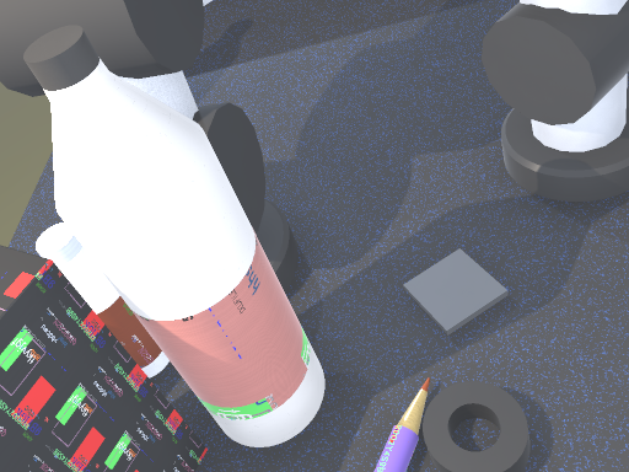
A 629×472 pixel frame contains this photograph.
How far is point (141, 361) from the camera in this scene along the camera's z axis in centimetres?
53.7

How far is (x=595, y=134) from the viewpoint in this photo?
528mm

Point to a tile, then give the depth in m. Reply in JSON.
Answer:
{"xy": [455, 290], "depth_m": 0.520}

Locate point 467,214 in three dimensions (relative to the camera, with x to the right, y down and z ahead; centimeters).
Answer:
(13.0, -1.9, 57.6)

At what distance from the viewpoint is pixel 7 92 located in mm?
2605

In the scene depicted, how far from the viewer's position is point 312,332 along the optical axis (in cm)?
53.8

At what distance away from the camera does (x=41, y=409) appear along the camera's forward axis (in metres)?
0.354

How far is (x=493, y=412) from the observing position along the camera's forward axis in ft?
1.431

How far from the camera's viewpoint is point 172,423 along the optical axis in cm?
45.2

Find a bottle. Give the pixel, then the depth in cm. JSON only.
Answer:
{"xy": [176, 243], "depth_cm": 33.7}

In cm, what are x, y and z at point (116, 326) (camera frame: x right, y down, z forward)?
(-15.1, 6.8, 50.4)

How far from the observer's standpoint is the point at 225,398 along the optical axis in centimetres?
43.6

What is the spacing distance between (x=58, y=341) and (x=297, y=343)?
16.0 cm

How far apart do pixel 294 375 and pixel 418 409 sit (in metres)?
0.085
